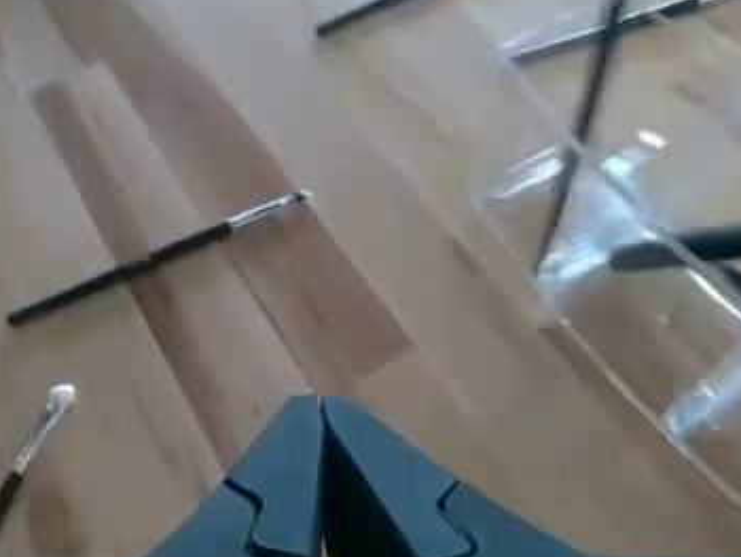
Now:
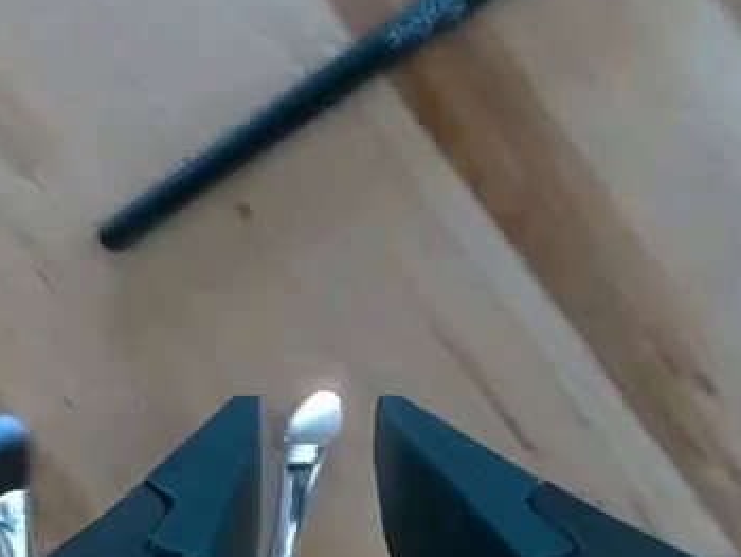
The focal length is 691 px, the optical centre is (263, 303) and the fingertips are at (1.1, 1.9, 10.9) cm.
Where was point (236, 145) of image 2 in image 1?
[68, 294]
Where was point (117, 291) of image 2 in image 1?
[6, 342]
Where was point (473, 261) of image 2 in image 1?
[148, 356]
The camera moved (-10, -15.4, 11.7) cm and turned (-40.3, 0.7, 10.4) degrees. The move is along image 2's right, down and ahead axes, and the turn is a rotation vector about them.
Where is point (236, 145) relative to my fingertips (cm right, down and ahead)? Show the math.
Match in image 1: (68, 294)
Lens distortion: small
With the camera's turn undone = (68, 294) rotated by (40.3, -0.7, -10.4) degrees = (-53, -240)
Disparity in y = -240 - 145 = -385 px
Pixels from centre = -240 - 303 = -543 px
Depth = (focal length * move down - pixels from centre * move ahead) / disparity = (691 * (-15.4) - (-543) * 11.7) / (-385) = (-10641.4 - (-6353.1)) / (-385) = -4288.3 / (-385) = 11.1 cm
Right of the camera = (x - centre x) * depth / focal length = (236 - 263) * 11.1 / 691 = -0.4 cm
Down from the camera = (y - centre y) * depth / focal length = (145 - 303) * 11.1 / 691 = -2.5 cm
Offset = (right, down, depth) - fingertips = (-0.4, -2.5, 11.1) - (1.1, 1.9, 10.9) = (-1.5, -4.4, 0.2) cm
Between the fingers? no
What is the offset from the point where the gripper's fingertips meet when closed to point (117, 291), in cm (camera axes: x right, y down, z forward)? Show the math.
Match in image 1: (6, 342)
Lens distortion: small
With the camera's turn undone = (6, 342) rotated by (40.3, -0.7, -10.4) degrees = (-99, -150)
Disparity in y = -150 - 291 = -441 px
Pixels from centre = -150 - 303 = -453 px
Depth = (focal length * move down - pixels from centre * move ahead) / disparity = (691 * (-15.4) - (-453) * 11.7) / (-441) = (-10641.4 - (-5300.1)) / (-441) = -5341.3 / (-441) = 12.1 cm
Right of the camera = (x - centre x) * depth / focal length = (117 - 263) * 12.1 / 691 = -2.6 cm
Down from the camera = (y - centre y) * depth / focal length = (291 - 303) * 12.1 / 691 = -0.2 cm
Offset = (right, down, depth) - fingertips = (-2.6, -0.2, 12.1) - (1.1, 1.9, 10.9) = (-3.7, -2.1, 1.2) cm
Between the fingers? no
